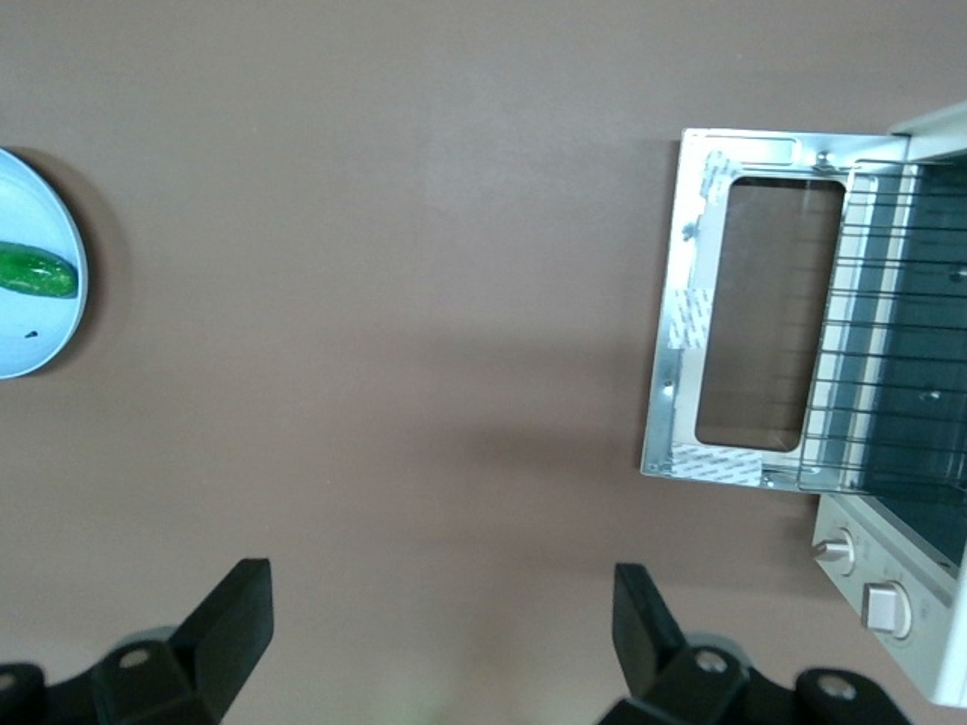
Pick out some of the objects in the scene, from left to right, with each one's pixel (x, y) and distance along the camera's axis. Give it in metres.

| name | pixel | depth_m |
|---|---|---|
| green cucumber | [33, 271] | 0.539 |
| light blue plate | [33, 330] | 0.578 |
| white toaster oven | [813, 327] | 0.506 |

